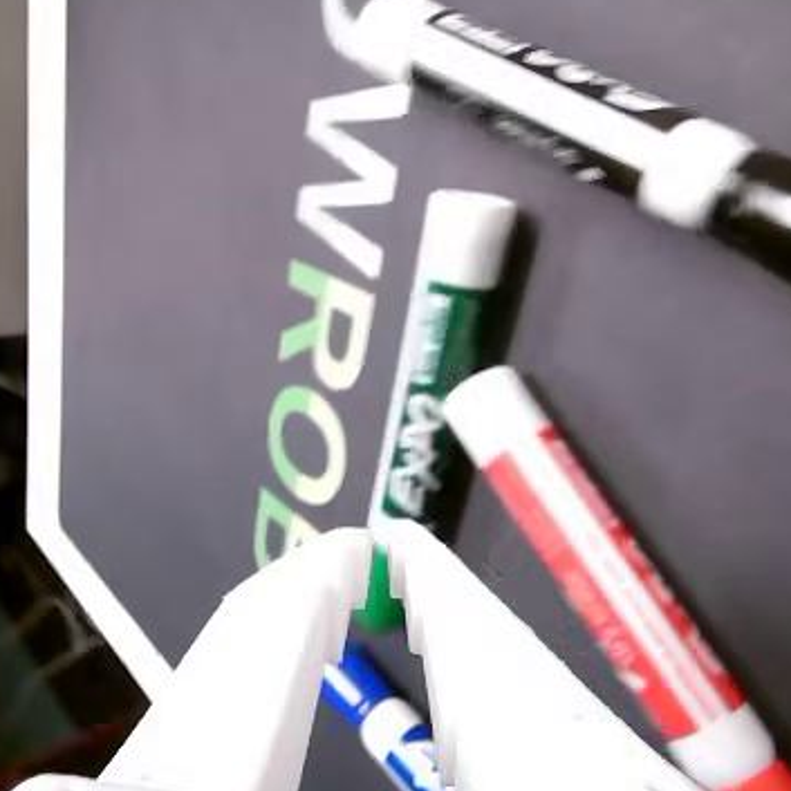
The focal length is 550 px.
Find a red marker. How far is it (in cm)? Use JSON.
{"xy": [720, 742], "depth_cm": 10.5}
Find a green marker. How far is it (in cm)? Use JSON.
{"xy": [464, 222], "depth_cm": 12.6}
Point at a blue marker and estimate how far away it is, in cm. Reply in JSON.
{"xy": [395, 736], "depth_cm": 16.9}
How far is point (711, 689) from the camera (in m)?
0.107
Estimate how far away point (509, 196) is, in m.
0.133
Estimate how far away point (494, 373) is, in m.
0.129
